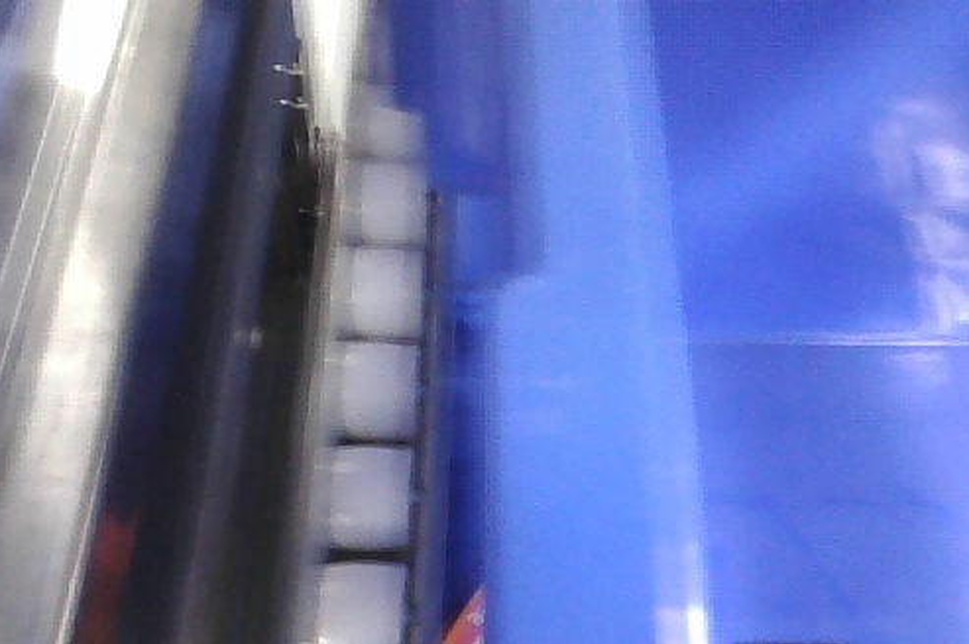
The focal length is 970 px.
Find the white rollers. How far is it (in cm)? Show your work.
Location: (368, 393)
Opposite edges: (337, 390), (417, 390)
Apparent size = 417 - 337 = 80 px
True size ≈ 2.6 cm
Distance from the camera = focal length × true size / apparent size = 970 × 2.6 / 80 = 31.5 cm
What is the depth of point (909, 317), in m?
0.313
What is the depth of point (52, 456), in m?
0.285
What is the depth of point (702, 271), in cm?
29.2
